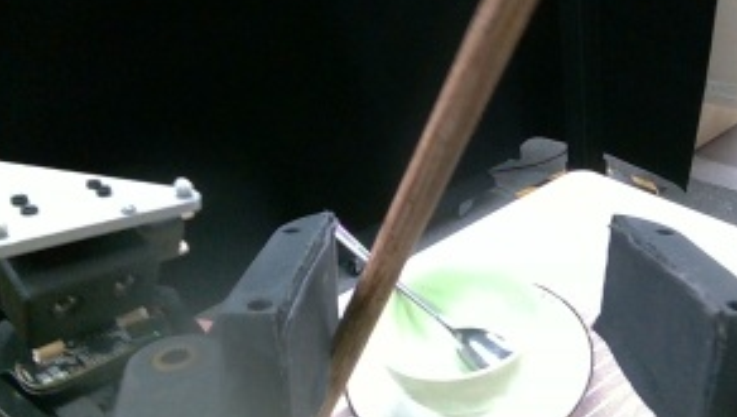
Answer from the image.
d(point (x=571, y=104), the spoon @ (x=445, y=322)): 1.36 metres
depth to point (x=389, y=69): 1.44 metres
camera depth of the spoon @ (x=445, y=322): 0.42 metres
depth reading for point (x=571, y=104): 1.60 metres
